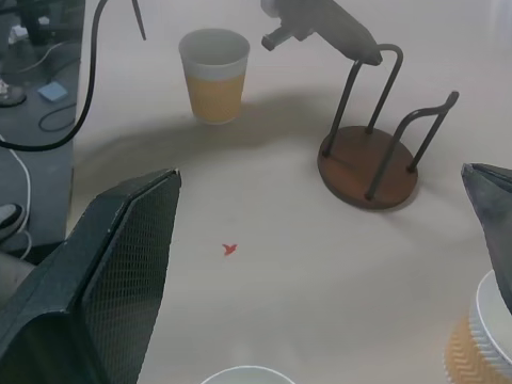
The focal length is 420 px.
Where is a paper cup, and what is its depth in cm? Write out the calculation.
Location: (212, 52)
Opposite edges: (214, 29), (214, 124)
Size in pixels = 124 - 29 = 95 px
Actual size ~ 10.3 cm
Distance = focal length * actual size / size in pixels = 420 * 10.3 / 95 = 45.5 cm
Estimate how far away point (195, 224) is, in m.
0.374
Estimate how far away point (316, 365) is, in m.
0.303
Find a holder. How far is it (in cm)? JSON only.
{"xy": [367, 166], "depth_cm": 43.9}
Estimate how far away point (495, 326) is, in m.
0.268
